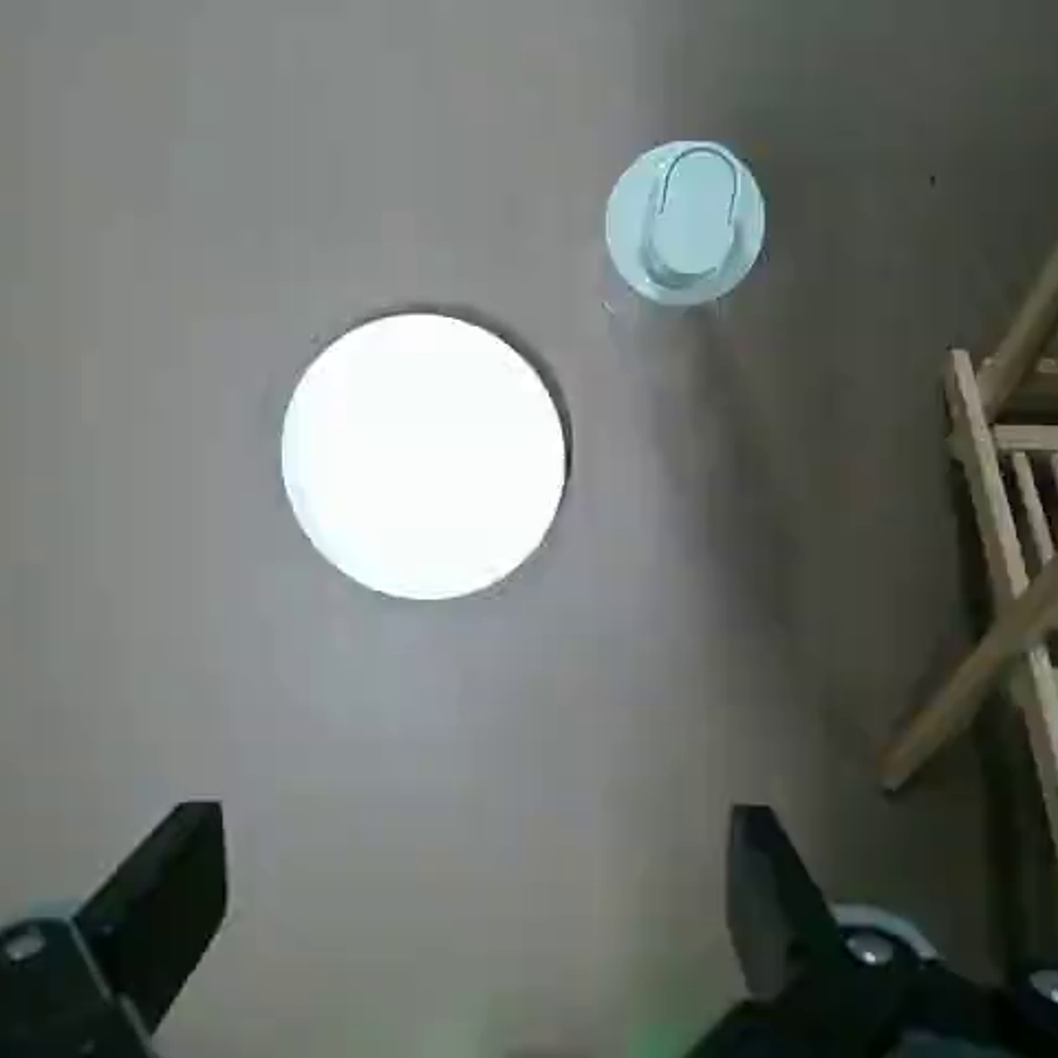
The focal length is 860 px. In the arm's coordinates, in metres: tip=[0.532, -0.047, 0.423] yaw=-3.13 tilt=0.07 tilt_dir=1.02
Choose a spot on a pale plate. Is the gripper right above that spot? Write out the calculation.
Pale plate: pixel (424, 457)
Going straight down, the gripper lands at: (548, 501)
Error right in the picture ≈ -0.082 m
Error up in the picture ≈ 0.029 m
Picture right, in the arm's axes = (cos(yaw), sin(yaw)) = (cos(-3.13), sin(-3.13)) = (-1.000, -0.012)
Picture up, in the arm's axes = (-sin(yaw), cos(yaw)) = (0.012, -1.000)
Move = error right · picture right + error up · picture up = -0.082 · (-1.000, -0.012) + 0.029 · (0.012, -1.000) = (0.082, -0.028) m
Goal = tip + move = (0.532, -0.047) + (0.082, -0.028) = (0.614, -0.075) m
Distance to move = √(0.082² + (-0.028)²) = 0.087 m
Lined up (within 0.02 m)? 0.087 ≥ 0.02, so no
